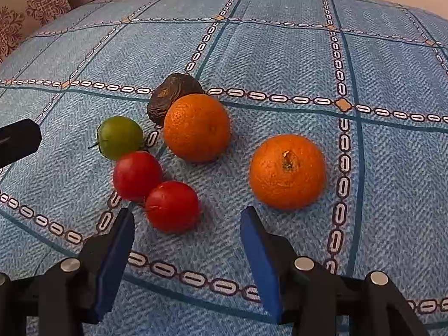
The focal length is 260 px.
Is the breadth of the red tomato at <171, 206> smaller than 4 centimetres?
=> yes
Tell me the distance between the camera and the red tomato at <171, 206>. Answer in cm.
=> 12.4
